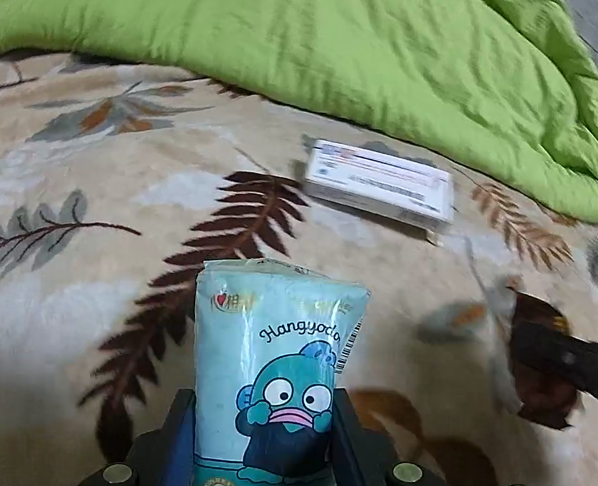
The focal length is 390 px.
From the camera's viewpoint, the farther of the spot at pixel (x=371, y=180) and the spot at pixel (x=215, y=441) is the spot at pixel (x=371, y=180).
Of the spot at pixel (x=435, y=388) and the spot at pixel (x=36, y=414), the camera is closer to the spot at pixel (x=36, y=414).
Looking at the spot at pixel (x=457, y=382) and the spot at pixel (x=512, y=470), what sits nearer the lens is the spot at pixel (x=512, y=470).
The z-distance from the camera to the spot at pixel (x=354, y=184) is two hundred seventy-five millimetres.
